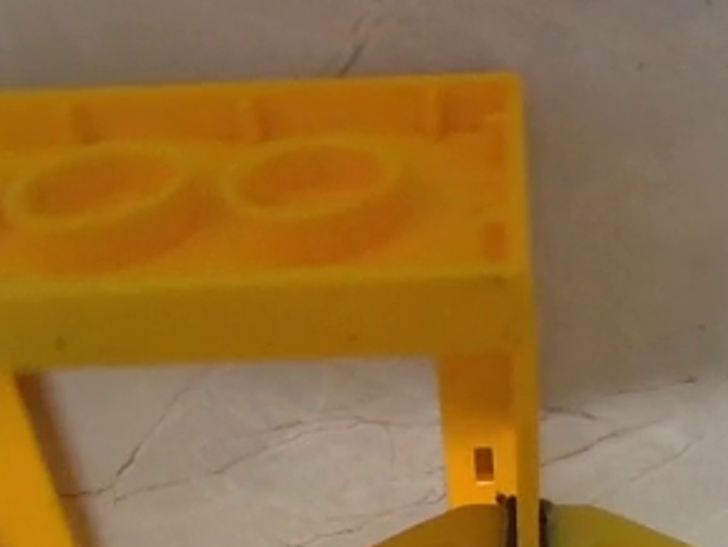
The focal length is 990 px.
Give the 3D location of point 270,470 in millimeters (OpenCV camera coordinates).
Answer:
(-10, 23, 120)

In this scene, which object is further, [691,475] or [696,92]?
[691,475]

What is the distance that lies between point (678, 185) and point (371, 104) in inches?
1.22

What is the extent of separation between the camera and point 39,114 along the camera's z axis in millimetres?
83

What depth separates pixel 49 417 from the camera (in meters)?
0.121

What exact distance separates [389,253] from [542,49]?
0.031 meters

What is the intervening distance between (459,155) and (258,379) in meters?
0.047

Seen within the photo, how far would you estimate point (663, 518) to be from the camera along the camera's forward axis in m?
0.113

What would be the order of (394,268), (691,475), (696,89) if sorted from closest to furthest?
(394,268), (696,89), (691,475)

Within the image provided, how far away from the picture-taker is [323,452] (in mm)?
117

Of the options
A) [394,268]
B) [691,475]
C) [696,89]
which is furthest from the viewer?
[691,475]

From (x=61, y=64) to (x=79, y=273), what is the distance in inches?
1.39

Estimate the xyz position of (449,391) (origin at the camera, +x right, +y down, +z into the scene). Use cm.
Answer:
(0.9, 1.2, 10.5)

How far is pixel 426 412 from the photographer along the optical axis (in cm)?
11.1

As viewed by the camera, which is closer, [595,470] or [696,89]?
[696,89]

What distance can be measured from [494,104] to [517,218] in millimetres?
19

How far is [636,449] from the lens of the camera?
108mm

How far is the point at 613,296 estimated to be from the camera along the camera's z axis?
0.098 m

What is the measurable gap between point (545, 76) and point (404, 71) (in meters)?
0.013

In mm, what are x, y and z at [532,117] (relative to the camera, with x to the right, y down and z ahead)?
(15, -14, 89)

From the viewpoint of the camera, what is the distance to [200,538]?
0.422ft

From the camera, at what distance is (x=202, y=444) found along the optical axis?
4.71 inches

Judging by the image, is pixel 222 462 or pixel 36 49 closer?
pixel 36 49
